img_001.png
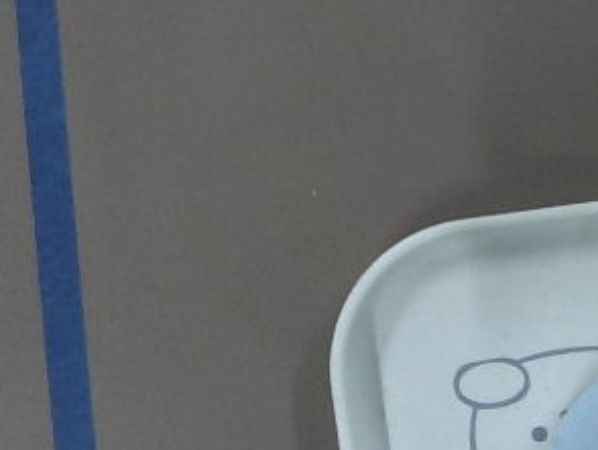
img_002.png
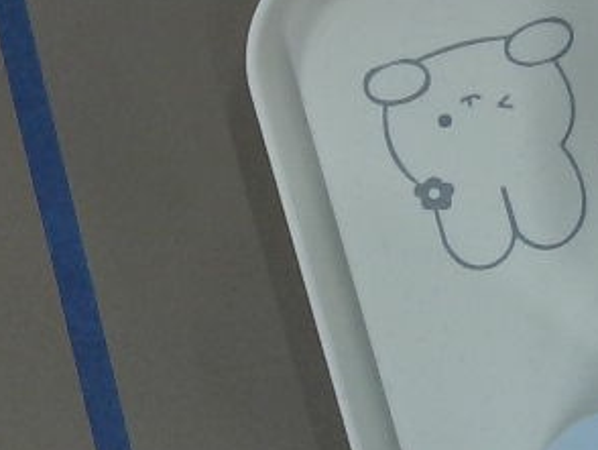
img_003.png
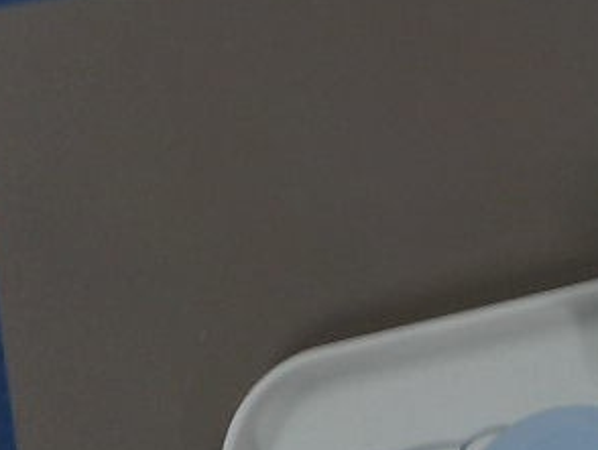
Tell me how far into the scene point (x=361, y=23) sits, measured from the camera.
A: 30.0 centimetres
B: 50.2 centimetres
A: 30.0 centimetres
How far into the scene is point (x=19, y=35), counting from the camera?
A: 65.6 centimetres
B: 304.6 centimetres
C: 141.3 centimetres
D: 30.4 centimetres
D: 30.4 centimetres
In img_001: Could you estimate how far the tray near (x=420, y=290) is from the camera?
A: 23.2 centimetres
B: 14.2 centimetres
A: 23.2 centimetres
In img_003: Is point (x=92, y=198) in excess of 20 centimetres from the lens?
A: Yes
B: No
A: Yes
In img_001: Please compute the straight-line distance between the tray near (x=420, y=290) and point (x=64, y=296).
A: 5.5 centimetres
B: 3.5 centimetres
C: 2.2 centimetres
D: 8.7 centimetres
D: 8.7 centimetres
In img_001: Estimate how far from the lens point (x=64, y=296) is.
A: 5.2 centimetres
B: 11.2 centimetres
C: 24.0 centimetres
C: 24.0 centimetres
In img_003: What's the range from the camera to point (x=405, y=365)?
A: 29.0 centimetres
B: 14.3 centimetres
A: 29.0 centimetres
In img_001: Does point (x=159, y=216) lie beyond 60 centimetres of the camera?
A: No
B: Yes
A: No
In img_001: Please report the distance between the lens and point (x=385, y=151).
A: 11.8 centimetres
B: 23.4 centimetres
B: 23.4 centimetres
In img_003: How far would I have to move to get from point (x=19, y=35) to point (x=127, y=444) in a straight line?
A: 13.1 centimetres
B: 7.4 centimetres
A: 13.1 centimetres
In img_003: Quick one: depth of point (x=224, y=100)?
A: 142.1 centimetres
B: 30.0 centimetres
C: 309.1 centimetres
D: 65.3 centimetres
B: 30.0 centimetres
